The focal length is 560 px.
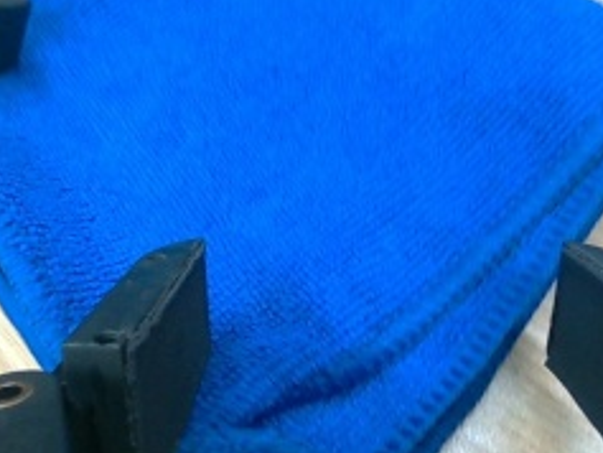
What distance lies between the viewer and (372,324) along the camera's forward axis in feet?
0.30

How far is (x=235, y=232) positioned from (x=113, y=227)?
2.4cm

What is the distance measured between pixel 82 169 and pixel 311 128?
0.160 ft

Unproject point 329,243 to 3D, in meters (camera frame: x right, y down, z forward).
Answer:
(0.005, 0.003, 0.101)

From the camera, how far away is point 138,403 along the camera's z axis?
63mm

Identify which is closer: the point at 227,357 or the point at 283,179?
the point at 227,357

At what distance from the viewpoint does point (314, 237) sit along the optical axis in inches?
4.02

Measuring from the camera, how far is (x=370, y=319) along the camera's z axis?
92 millimetres

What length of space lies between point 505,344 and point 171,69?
97 mm

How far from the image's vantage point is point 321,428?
0.281 ft

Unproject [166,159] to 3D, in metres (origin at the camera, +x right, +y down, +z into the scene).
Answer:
(-0.028, -0.014, 0.120)

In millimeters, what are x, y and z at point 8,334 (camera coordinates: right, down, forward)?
(-70, 26, 135)

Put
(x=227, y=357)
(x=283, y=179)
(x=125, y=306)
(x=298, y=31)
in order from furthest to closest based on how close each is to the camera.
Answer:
(x=298, y=31) → (x=283, y=179) → (x=227, y=357) → (x=125, y=306)

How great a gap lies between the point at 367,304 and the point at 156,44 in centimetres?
8.7

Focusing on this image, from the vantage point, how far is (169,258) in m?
0.09

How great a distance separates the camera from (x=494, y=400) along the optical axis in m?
0.11

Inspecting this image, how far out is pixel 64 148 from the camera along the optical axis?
0.12 m

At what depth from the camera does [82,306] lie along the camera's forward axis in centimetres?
9.6

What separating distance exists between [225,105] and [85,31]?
4.8cm

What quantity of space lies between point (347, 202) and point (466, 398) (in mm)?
44

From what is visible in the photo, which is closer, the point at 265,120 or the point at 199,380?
the point at 199,380

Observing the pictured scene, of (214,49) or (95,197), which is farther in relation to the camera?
(214,49)

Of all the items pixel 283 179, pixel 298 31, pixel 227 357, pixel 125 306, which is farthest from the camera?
pixel 298 31
